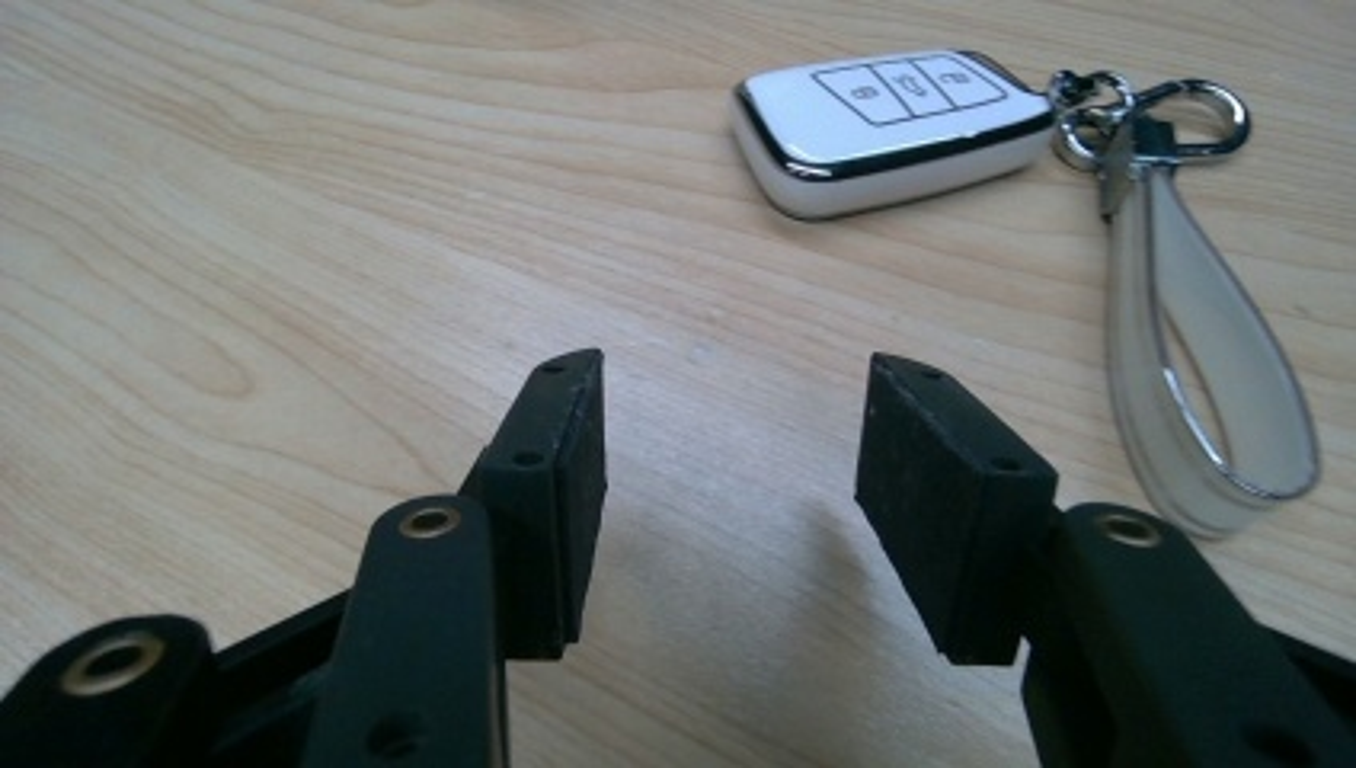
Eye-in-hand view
Query: Tell me how far into the scene the white car key fob sits, measured from the camera. (Unit: cm) Just the number.
Result: 15
Query: Give an estimate of the overall length of the white car key fob. (Unit: cm) Just the number.
Result: 7
